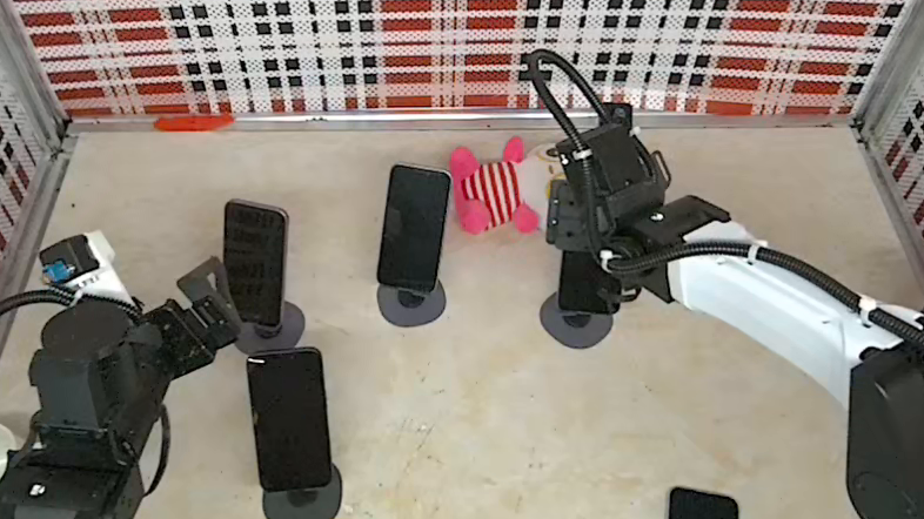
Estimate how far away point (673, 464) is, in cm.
92.0
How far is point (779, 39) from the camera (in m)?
1.185
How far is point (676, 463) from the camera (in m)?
0.918
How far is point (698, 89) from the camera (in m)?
1.261
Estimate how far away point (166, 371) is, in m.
0.676
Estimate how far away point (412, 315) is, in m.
1.030
